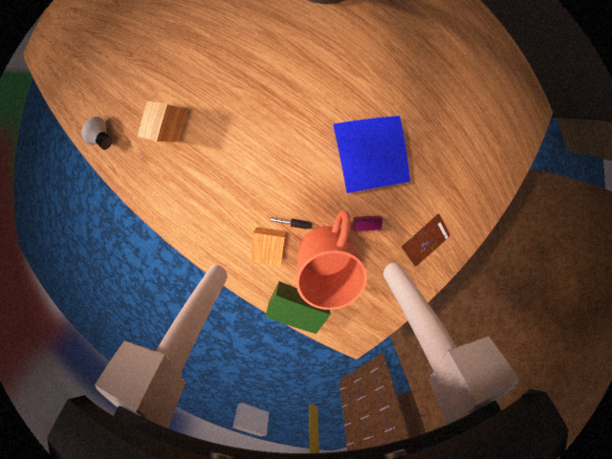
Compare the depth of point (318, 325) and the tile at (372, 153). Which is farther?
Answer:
point (318, 325)
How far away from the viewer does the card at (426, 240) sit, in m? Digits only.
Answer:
0.315
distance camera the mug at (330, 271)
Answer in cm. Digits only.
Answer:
32.9
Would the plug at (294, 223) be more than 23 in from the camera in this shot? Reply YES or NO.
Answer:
NO
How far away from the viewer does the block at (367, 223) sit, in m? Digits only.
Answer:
0.293
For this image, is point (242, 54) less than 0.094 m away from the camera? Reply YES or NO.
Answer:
NO
